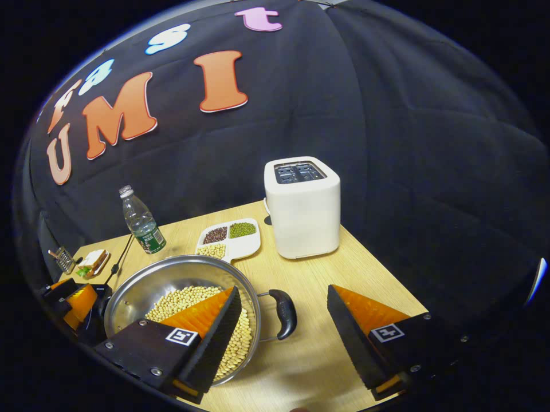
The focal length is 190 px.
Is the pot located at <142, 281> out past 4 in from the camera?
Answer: yes
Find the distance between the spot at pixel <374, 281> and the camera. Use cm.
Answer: 22.6 cm
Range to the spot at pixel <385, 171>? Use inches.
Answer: 23.3 in
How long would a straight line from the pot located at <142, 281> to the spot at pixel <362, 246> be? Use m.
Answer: 0.409 m
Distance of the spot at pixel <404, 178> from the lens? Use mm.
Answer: 520 mm
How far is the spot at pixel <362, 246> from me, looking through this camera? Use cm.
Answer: 30.5 cm
